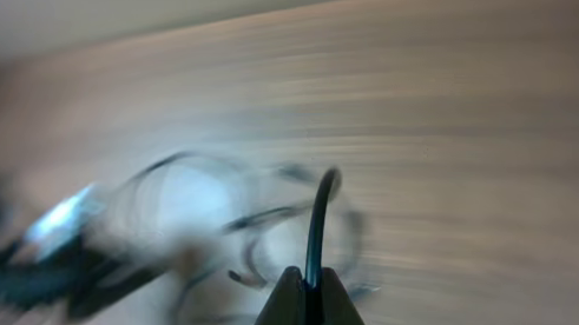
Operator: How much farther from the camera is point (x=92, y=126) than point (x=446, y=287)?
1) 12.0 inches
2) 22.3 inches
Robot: 1
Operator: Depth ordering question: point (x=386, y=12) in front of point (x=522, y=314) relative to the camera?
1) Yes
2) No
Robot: 2
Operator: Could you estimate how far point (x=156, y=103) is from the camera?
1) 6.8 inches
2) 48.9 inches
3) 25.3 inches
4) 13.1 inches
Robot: 3
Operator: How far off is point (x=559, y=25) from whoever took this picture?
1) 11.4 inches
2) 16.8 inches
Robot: 2
